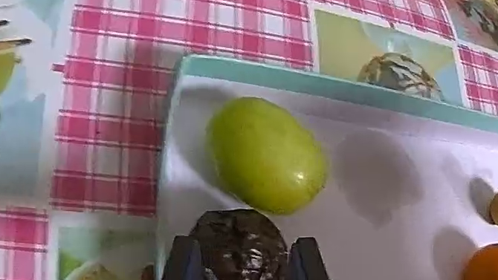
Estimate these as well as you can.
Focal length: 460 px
With image rows numbered from the top starting at zero, is the row number of the green fruit seen at 266,154 larger than that of the small orange seen at 490,277?
(A) no
(B) yes
(A)
Moving sideways, through which edge could the white tray seen at 411,127 leave the frame only after the longer trip: right or left?
(A) right
(B) left
(B)
In a left-right mirrored copy of the photo, which side of the green fruit seen at 266,154 is the small orange seen at 490,277 on, right or left?
(A) left
(B) right
(A)
Which direction word would mislead someone about where the small orange seen at 490,277 is relative to the green fruit seen at 266,154, right or left?
(A) left
(B) right
(A)
Which way does the white tray seen at 411,127 travel if it's shoved outward, away from the photo's middle, left or right?
(A) left
(B) right
(B)
To crop the green fruit seen at 266,154 out of the photo while keeping the small orange seen at 490,277, which edge should you trim from: bottom or top?
(A) bottom
(B) top
(B)
